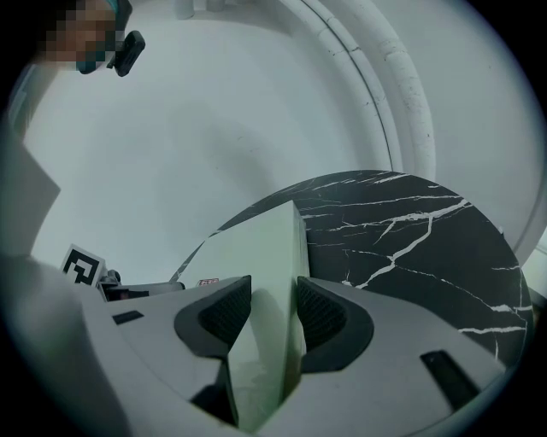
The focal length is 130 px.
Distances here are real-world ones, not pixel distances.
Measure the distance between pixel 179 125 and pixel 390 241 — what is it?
731mm

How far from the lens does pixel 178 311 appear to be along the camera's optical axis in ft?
0.158

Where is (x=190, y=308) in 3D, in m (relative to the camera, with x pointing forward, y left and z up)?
(0.054, 0.045, -0.049)

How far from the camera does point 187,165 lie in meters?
0.462

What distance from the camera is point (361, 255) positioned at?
0.138 metres

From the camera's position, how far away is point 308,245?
0.203 metres

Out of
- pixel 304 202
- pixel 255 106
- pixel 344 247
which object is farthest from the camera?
pixel 255 106

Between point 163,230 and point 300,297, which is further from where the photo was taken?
point 163,230

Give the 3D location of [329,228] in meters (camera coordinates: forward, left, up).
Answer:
(0.209, -0.095, -0.019)

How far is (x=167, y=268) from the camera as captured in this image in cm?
53.4

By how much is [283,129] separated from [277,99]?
0.507ft

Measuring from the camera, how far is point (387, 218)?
153 mm

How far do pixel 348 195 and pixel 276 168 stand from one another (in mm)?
401

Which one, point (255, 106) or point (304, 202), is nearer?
point (304, 202)

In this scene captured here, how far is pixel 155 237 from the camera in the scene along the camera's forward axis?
1.596 ft

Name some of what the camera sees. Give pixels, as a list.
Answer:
- board [269,256]

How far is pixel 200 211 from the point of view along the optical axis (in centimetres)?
52.9

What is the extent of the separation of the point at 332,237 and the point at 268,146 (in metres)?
0.511
